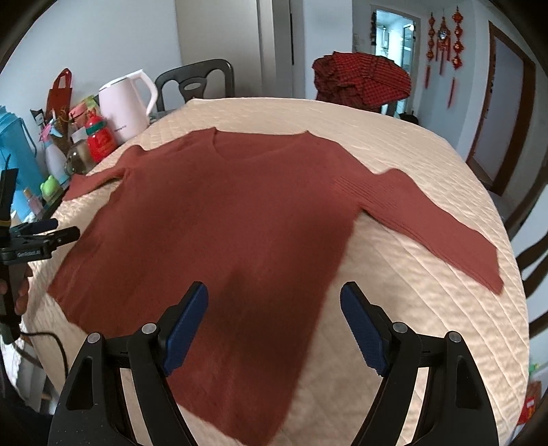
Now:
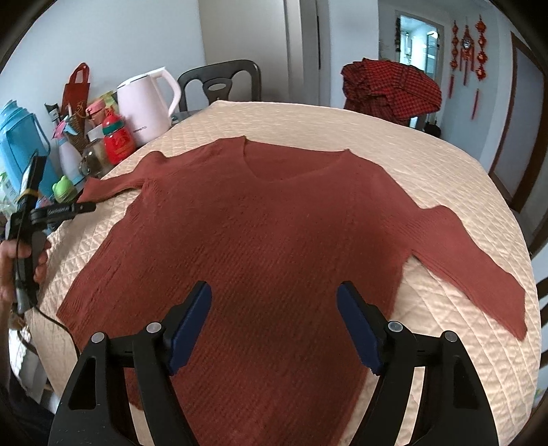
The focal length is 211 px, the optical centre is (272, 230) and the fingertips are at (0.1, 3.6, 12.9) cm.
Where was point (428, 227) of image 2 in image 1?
[380, 188]
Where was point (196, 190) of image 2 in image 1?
[171, 175]
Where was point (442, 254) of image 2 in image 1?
[396, 211]
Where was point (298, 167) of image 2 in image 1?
[262, 149]
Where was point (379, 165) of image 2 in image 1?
[336, 142]
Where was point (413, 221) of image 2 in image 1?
[365, 183]
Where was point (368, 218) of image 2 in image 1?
[325, 185]
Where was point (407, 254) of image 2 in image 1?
[357, 210]
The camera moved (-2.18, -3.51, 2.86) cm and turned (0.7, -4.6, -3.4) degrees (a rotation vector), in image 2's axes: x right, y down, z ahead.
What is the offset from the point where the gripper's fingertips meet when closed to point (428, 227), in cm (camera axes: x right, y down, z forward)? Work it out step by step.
Same point in image 1: (380, 188)
Lens distortion: too large to triangulate
Depth ≈ 17.5 cm
Right of the camera ≈ 16.2 cm
Down from the camera ≈ -0.2 cm
Offset = (right, down, depth) - fingertips = (16.2, -0.2, 17.5) - (0.1, 3.6, 12.9) = (16.1, -3.8, 4.6) cm
Between the fingers? no
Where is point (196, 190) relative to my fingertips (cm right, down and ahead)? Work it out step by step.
Same point in image 1: (171, 175)
Lens distortion: too large to triangulate
Depth ≈ 25.9 cm
Right of the camera ≈ -9.9 cm
Down from the camera ≈ -5.2 cm
Offset = (right, down, depth) - fingertips = (-9.9, -5.2, 25.9) - (0.1, 3.6, 12.9) = (-10.0, -8.8, 13.0) cm
Between the fingers? no
